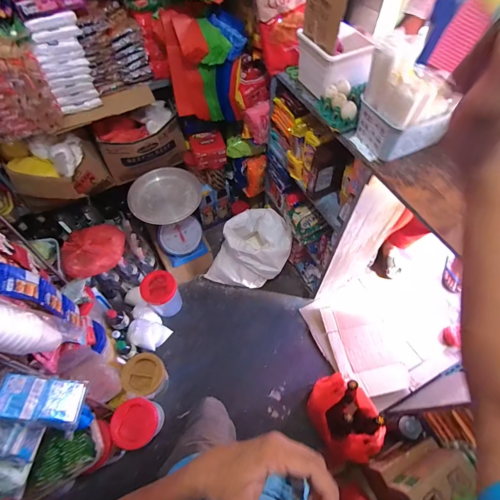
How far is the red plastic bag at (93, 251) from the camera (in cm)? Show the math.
Edges: (60, 250), (124, 250)
Real size ≈ 28.4 cm
Apparent size = 124 − 60 = 64 px
Focal length ≈ 300 px
Depth = focal length × real size ÷ apparent size = 300 × 28.4 ÷ 64 = 133.1 cm
